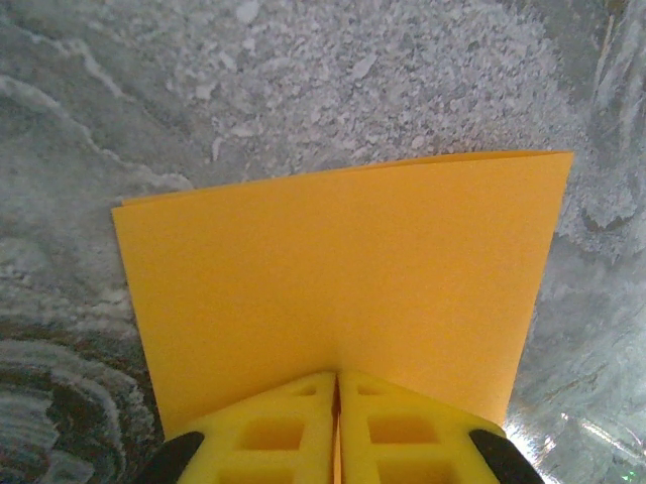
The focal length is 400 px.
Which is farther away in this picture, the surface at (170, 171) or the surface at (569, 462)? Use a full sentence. Of the pair the surface at (170, 171) and the surface at (569, 462), the one farther out is the surface at (569, 462).
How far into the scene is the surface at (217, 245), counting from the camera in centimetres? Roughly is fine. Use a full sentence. The surface at (217, 245) lies at roughly 7 centimetres from the camera.
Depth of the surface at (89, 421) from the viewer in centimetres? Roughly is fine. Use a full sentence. The surface at (89, 421) lies at roughly 7 centimetres from the camera.
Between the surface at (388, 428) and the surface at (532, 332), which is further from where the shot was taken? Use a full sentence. Of the pair the surface at (532, 332) and the surface at (388, 428), the one farther out is the surface at (532, 332).
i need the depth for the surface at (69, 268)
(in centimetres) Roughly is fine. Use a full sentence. Looking through the camera, the surface at (69, 268) is about 6 centimetres away.
